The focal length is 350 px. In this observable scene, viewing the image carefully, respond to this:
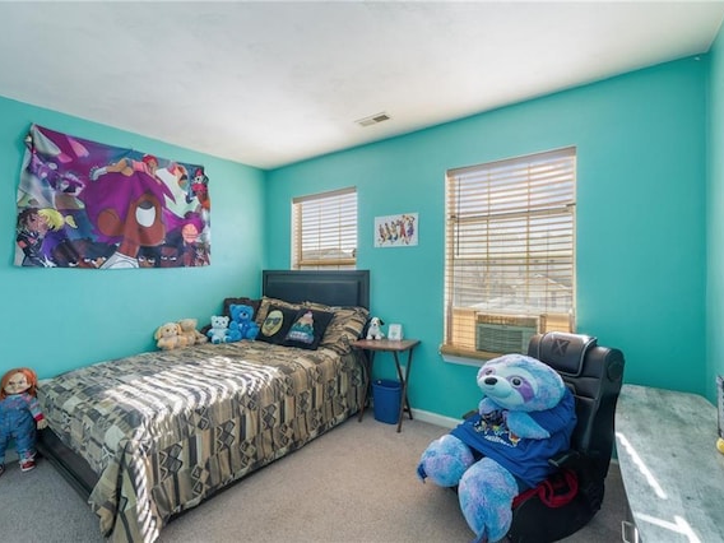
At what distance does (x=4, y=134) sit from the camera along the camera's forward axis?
7.93 ft

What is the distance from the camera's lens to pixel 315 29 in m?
1.86

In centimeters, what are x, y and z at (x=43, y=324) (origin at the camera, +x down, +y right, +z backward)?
(41, -249, -261)

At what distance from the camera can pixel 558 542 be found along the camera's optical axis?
1779mm

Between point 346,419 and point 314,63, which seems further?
point 346,419

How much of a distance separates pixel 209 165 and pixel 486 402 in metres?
3.53

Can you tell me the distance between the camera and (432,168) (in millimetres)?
3204

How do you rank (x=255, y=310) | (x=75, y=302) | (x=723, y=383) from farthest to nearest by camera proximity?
(x=255, y=310) → (x=75, y=302) → (x=723, y=383)

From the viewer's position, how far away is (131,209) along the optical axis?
122 inches

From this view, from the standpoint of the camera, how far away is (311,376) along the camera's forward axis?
2779 millimetres

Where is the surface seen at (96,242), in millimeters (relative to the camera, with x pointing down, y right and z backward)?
(-243, -2259, -2857)

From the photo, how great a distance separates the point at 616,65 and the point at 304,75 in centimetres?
199

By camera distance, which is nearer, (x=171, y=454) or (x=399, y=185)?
(x=171, y=454)

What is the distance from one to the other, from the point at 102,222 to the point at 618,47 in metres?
3.88

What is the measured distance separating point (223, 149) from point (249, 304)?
168 centimetres

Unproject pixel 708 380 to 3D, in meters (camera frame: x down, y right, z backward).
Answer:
(0.62, 1.97, -2.12)

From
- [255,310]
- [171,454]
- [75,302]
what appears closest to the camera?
[171,454]

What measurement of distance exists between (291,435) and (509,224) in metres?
2.35

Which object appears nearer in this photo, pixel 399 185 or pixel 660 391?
pixel 660 391

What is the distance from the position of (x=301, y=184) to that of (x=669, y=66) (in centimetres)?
321

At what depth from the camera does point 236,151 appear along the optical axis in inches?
146

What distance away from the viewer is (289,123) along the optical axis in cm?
304

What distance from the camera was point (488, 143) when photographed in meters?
2.92
